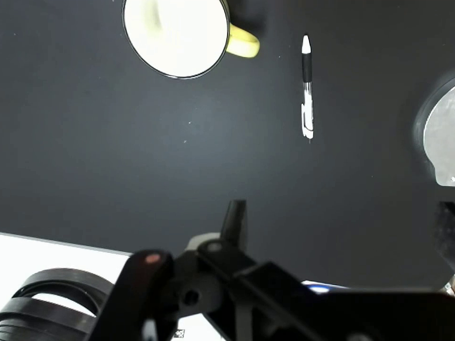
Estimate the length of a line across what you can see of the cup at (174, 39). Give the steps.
Real span ≈ 12.8 cm
Endpoints: (128, 39), (257, 39)
Span in pixels = 257 − 128 = 129 px
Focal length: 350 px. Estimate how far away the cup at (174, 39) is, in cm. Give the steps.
Distance from the camera = focal length × real span ÷ span in pixels = 350 × 12.8 ÷ 129 = 34.7 cm
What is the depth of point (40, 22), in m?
0.385
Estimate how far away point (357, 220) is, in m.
0.558
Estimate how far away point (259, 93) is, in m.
0.440
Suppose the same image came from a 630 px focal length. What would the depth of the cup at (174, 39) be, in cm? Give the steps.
Distance from the camera = focal length × real span ÷ span in pixels = 630 × 12.8 ÷ 129 = 62.5 cm
